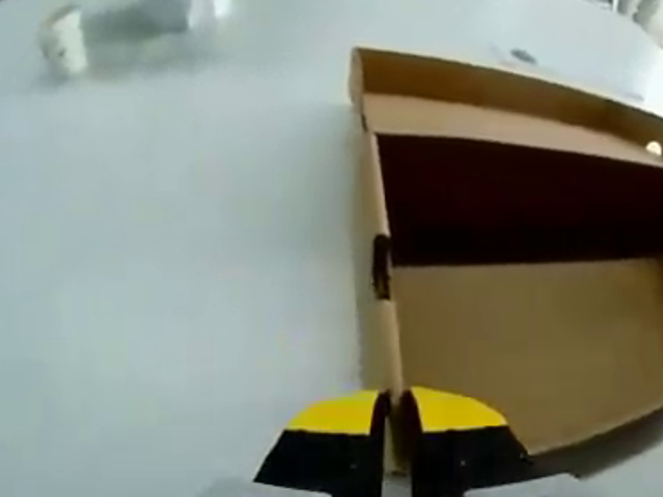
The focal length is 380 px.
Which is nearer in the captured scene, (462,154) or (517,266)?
(462,154)

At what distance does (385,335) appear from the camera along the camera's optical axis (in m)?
0.126

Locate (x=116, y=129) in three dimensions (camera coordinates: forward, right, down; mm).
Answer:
(310, -213, -108)

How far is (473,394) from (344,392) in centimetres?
7.2

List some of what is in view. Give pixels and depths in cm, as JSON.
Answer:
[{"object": "round white worktop", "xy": [118, 280], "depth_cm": 22.9}, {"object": "open brown cardboard shoe box", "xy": [564, 334], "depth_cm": 21.5}]

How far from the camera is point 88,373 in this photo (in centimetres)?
19.4

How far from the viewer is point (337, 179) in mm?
283

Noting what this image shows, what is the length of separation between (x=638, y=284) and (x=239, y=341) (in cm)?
30.6

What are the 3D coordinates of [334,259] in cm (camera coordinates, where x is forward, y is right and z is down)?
(24.6, 0.2, 0.7)

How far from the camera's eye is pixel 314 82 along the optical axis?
13.91 inches

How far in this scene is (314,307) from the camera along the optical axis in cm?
22.7

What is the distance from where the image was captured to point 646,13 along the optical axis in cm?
197.5

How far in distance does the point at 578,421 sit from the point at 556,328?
2.62 inches

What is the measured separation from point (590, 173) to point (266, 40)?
0.382 metres

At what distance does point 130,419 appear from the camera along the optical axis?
183mm

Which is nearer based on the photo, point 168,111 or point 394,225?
point 394,225

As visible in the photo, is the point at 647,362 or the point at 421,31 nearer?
the point at 647,362

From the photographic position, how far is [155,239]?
0.248 metres
